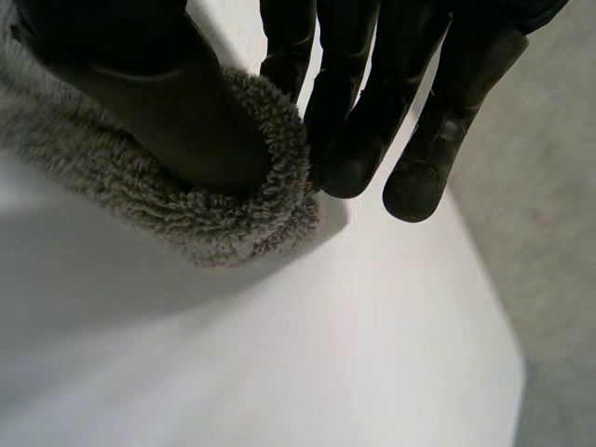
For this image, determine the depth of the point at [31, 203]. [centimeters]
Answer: Around 16.7 centimeters.
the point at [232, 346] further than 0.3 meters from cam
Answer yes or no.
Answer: No.
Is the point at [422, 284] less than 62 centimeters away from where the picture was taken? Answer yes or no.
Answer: Yes.
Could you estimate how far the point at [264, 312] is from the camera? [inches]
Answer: Around 9.6 inches.
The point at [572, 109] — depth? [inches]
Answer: Around 20.3 inches.
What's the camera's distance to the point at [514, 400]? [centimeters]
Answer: Around 53.3 centimeters.
